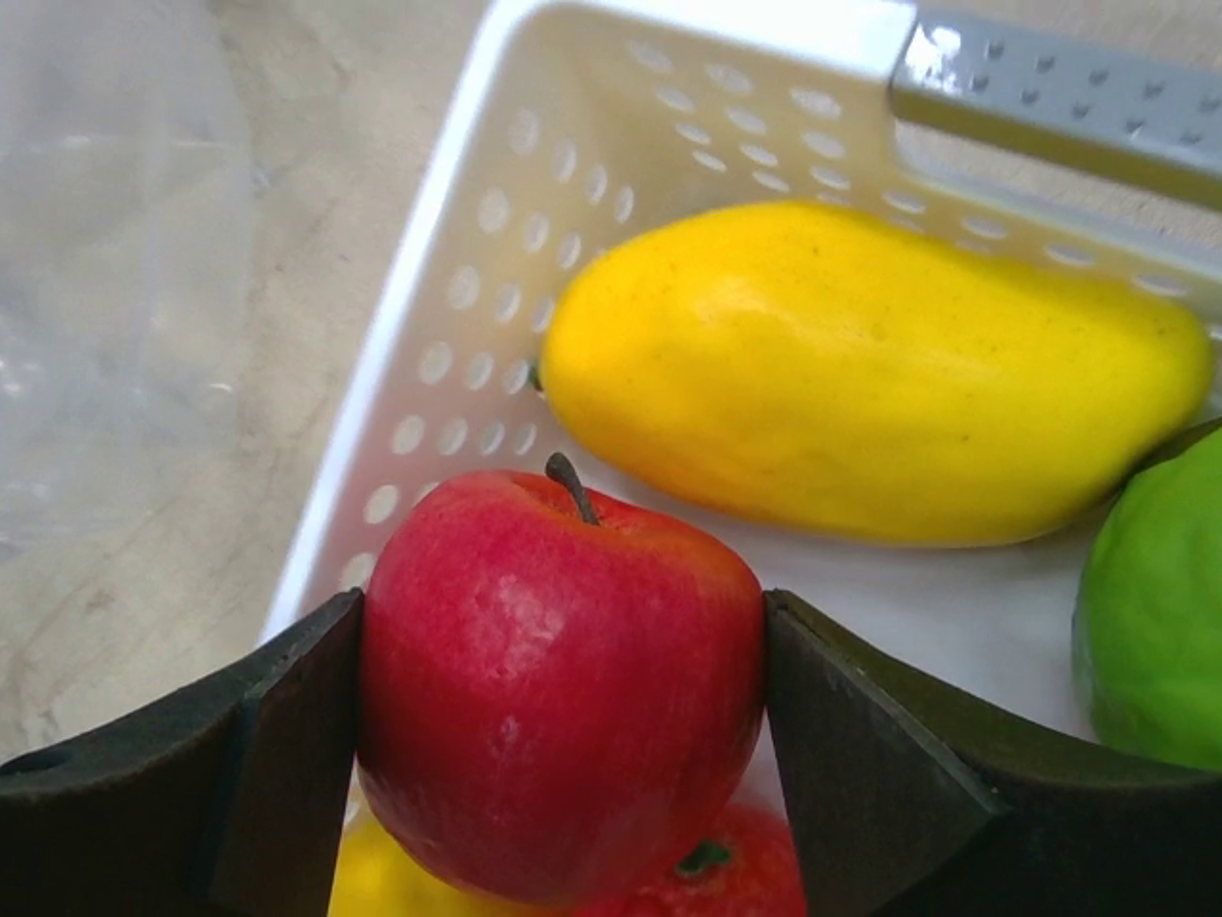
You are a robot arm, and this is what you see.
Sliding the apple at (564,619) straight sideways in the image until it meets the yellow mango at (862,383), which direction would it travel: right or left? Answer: right
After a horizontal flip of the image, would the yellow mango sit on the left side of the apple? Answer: yes
